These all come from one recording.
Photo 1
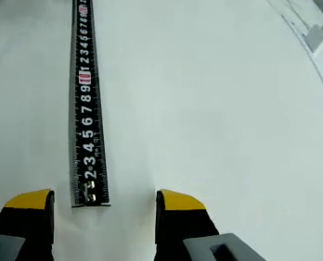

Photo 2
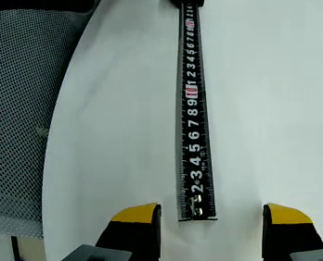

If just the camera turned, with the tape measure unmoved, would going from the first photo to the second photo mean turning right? no
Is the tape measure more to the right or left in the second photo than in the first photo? right
